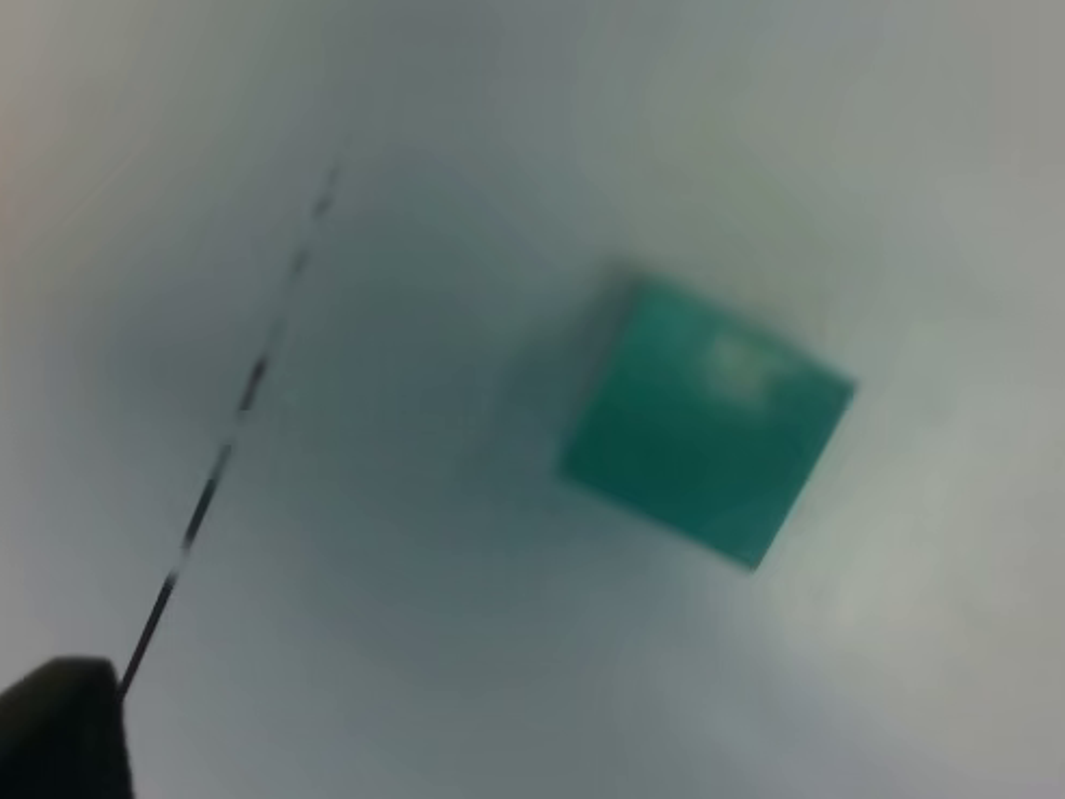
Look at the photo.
the teal block_width: 4.2 centimeters
